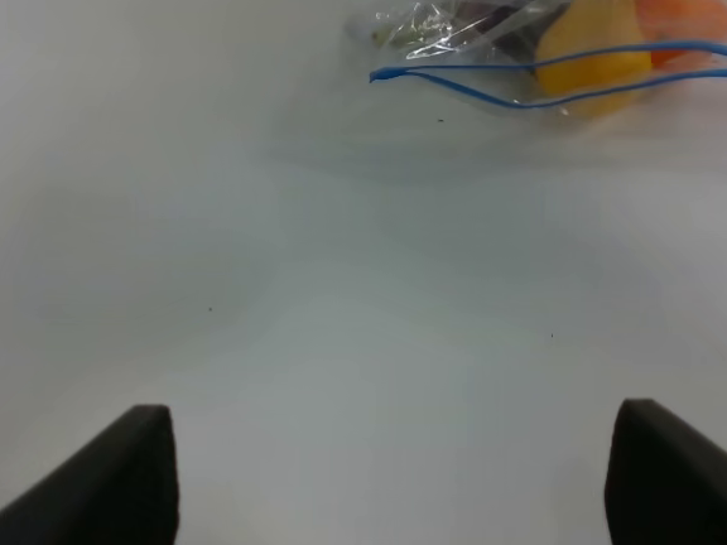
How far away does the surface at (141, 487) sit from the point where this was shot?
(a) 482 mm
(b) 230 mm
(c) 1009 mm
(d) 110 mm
(d)
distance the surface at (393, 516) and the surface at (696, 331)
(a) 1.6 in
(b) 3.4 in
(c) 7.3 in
(c)
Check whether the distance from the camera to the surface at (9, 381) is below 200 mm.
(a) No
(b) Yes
(a)
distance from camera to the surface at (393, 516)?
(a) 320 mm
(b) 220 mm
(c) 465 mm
(a)
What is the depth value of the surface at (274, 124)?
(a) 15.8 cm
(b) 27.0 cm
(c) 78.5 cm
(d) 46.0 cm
(d)
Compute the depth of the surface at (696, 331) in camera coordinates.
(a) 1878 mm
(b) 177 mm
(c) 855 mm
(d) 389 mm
(d)
